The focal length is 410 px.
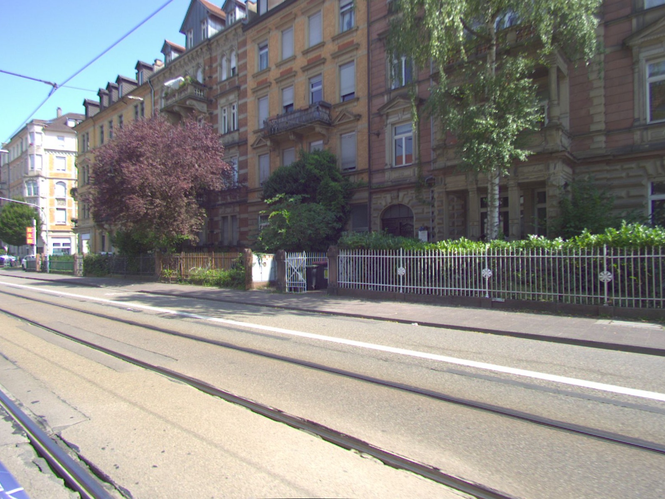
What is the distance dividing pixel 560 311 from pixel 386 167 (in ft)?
37.3

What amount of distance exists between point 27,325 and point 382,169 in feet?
50.0

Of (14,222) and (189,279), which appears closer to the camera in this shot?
(189,279)

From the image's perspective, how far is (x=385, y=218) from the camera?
19705 mm

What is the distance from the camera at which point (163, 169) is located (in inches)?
849

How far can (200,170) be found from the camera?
66.6 ft

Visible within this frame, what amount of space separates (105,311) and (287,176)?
482 inches

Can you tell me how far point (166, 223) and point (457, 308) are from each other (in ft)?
49.4

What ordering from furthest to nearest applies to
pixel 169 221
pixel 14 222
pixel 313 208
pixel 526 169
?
pixel 14 222 > pixel 169 221 > pixel 313 208 > pixel 526 169

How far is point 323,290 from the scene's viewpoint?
14.9 m

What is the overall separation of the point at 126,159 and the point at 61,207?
4974 centimetres

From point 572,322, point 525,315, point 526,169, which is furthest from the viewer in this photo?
point 526,169

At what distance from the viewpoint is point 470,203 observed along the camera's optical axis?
56.3 feet

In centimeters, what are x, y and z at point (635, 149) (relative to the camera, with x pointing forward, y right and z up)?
(1344, 941, 301)

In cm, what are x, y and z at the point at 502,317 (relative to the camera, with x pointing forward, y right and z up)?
(884, 352, -136)

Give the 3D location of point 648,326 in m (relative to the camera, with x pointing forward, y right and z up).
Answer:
(7.71, 5.60, -1.33)

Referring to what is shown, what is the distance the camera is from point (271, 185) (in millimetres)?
21574

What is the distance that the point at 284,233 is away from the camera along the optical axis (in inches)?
701

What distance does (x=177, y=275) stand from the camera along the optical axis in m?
19.8

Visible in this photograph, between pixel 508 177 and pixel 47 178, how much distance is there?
65.3m

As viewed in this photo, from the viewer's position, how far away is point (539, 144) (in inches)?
537

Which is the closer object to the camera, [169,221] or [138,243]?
[169,221]

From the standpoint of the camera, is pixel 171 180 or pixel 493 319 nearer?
pixel 493 319
